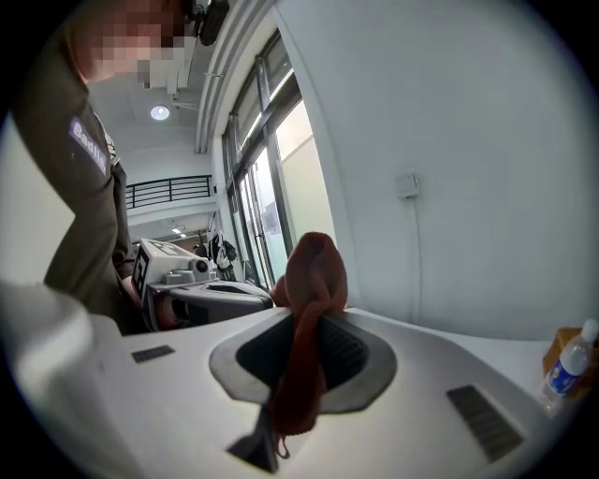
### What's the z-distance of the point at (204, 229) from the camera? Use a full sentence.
From where the picture was taken, the point at (204, 229) is about 468cm away.

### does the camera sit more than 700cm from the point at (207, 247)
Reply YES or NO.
NO

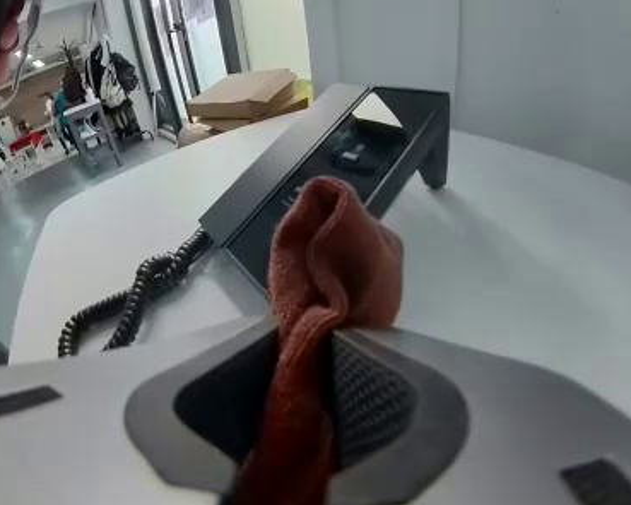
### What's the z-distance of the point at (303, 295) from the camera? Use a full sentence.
From where the picture was taken, the point at (303, 295) is about 10cm away.

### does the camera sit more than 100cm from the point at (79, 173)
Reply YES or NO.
YES

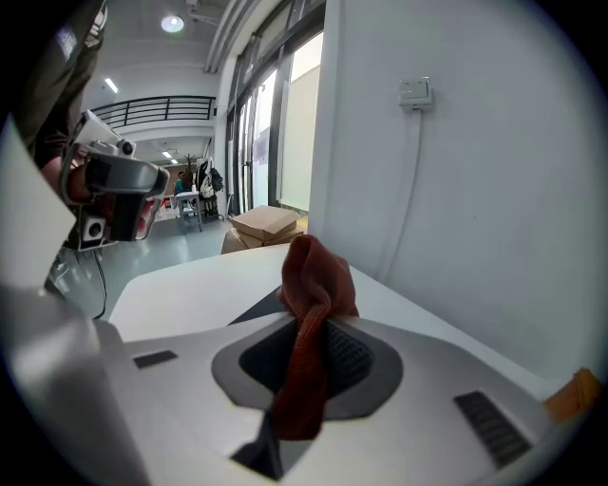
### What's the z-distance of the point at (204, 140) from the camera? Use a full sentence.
From where the picture was taken, the point at (204, 140) is about 351cm away.

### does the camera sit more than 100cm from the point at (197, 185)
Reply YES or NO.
YES

